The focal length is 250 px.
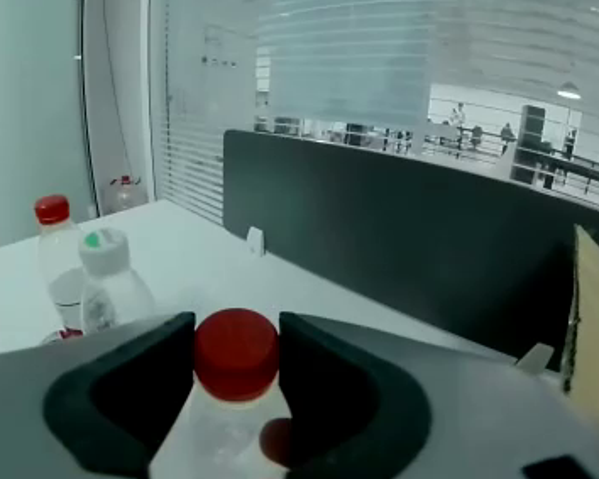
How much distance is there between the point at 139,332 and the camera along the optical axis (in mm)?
74

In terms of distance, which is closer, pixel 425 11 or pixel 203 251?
pixel 425 11

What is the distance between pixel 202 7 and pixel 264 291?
27.10 inches

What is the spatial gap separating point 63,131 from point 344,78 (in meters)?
1.54

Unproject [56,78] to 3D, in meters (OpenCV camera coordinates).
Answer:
(-1.289, -0.841, 0.792)

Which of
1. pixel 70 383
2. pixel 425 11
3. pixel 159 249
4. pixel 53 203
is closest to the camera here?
pixel 70 383

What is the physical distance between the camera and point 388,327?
0.42 metres

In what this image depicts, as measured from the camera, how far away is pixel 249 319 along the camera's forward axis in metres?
0.11

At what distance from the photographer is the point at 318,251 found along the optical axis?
47.9cm

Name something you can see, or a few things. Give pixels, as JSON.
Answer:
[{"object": "clear red-capped bottle", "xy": [232, 434]}]

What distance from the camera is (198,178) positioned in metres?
0.64

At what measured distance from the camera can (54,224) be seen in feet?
0.53

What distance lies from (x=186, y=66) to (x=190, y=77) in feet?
0.11

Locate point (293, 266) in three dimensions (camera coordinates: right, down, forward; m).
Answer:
(-0.011, 0.055, 0.525)

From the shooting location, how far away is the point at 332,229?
44.7 centimetres

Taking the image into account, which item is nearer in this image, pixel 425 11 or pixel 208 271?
pixel 425 11

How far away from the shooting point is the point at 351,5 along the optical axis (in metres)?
0.34

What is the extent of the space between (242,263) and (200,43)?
561mm
